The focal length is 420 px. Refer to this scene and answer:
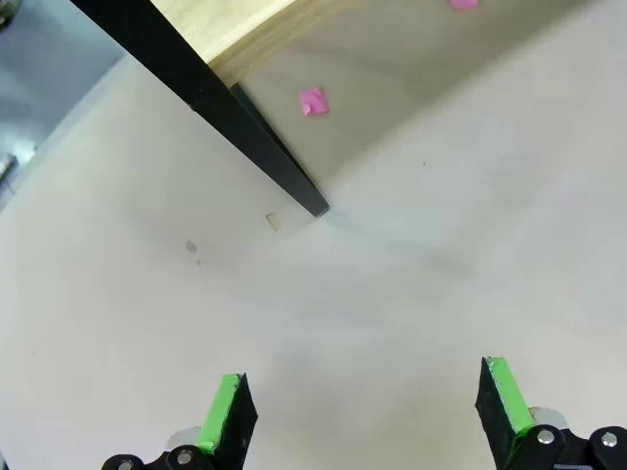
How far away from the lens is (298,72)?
27.4 centimetres

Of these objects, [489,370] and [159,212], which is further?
[159,212]

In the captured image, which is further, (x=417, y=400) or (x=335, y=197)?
(x=335, y=197)

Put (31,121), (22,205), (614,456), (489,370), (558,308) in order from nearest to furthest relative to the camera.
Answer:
(614,456) < (489,370) < (558,308) < (22,205) < (31,121)

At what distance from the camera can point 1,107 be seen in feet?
5.553

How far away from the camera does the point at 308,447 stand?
0.752 feet

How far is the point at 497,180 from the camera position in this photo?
230 mm

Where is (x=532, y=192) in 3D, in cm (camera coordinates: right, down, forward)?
(12.9, -2.6, 22.3)

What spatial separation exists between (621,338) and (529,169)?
0.118 metres

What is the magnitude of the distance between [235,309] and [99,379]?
0.425 feet

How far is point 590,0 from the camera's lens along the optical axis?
0.760ft

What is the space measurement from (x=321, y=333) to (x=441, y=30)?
0.710 feet

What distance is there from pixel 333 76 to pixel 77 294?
250mm

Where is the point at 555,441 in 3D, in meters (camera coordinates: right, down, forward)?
(0.058, 0.050, 0.080)

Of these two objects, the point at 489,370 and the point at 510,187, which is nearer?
the point at 489,370

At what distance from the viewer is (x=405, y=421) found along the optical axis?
0.718 feet

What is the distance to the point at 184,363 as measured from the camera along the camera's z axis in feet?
0.845

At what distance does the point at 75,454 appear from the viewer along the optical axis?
0.270 meters

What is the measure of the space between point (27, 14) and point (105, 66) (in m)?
1.093

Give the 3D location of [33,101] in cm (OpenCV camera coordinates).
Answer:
(-133.6, -64.5, 160.8)

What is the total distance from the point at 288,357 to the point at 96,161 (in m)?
0.221

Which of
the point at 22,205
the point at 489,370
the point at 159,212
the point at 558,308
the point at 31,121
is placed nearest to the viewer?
the point at 489,370

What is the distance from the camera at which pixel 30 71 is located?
166.6 cm
